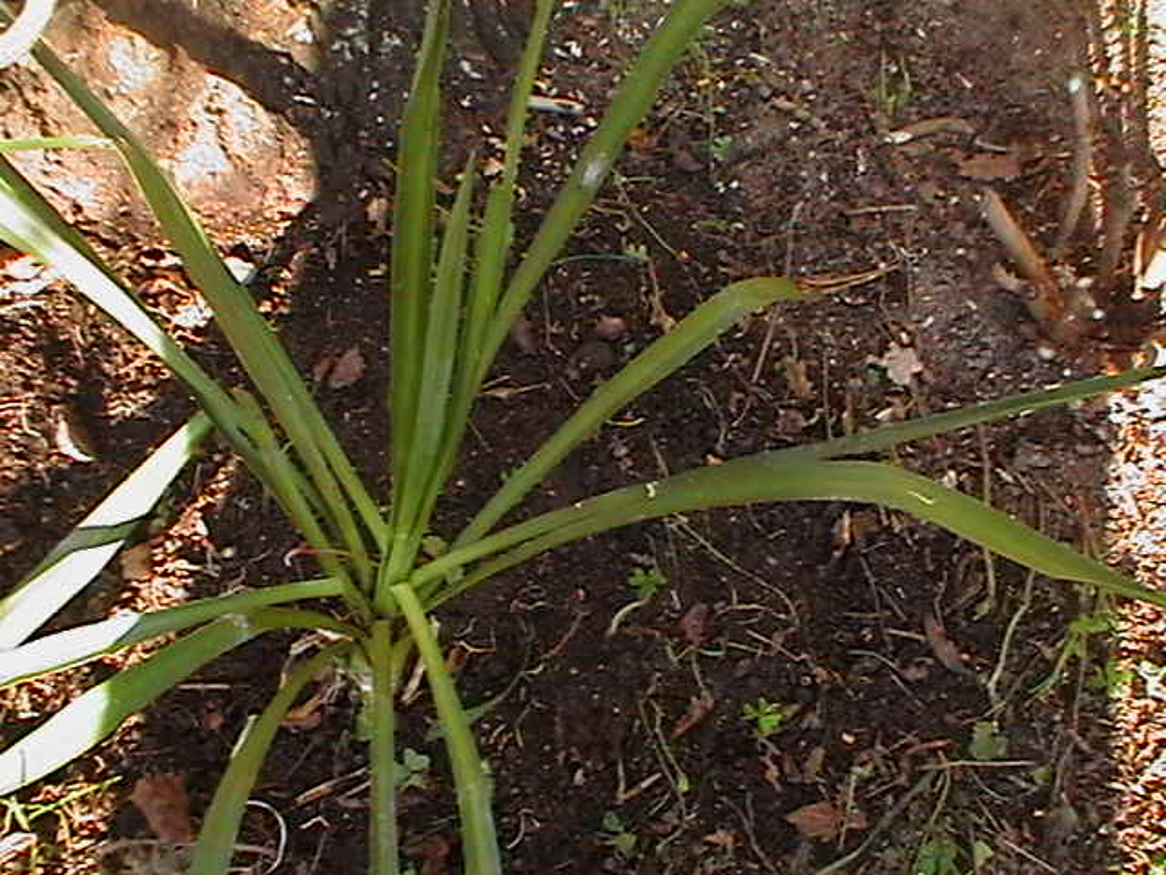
How far does the spot at 183,6 lie from the point of view of this shot?
From the viewpoint of this photo, the spot at 183,6 is 4.8 feet away.
Let me know the depth of the sprouting grass blade @ 237,323.
From the lens, the sprouting grass blade @ 237,323 is about 3.9 feet away.
What's the depth of the dry stick @ 1079,163 in this frame?
The range from the camera to the dry stick @ 1079,163 is 5.0 feet.
Can you measure the brown dead leaf @ 824,821 to the sprouting grass blade @ 237,323?
Between the brown dead leaf @ 824,821 and the sprouting grass blade @ 237,323, the distance is 1.7 feet.
